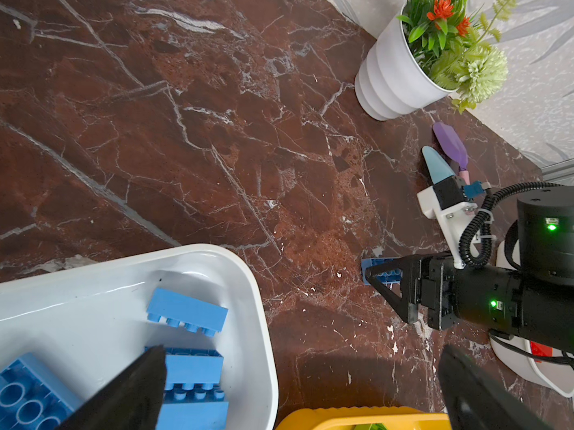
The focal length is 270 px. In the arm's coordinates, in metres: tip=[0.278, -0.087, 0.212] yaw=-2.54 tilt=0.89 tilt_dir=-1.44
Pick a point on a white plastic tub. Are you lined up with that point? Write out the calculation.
White plastic tub: pixel (71, 317)
Going straight down, the gripper lands at: (203, 325)
Offset right in the image ≈ -0.097 m
Offset up in the image ≈ 0.009 m
Image right, in the arm's axes = (cos(yaw), sin(yaw)) = (cos(-2.54), sin(-2.54)) = (-0.824, -0.566)
Image up, in the arm's axes = (-sin(yaw), cos(yaw)) = (0.566, -0.824)
Move = offset right × image right + offset up × image up = -0.097 × (-0.824, -0.566) + 0.009 × (0.566, -0.824) = (0.085, 0.047) m
Target = tip + move = (0.278, -0.087) + (0.085, 0.047) = (0.363, -0.040) m
Length of the move = √(0.085² + 0.047²) = 0.097 m
Lined up (within 0.02 m)? 0.097 ≥ 0.02, so no
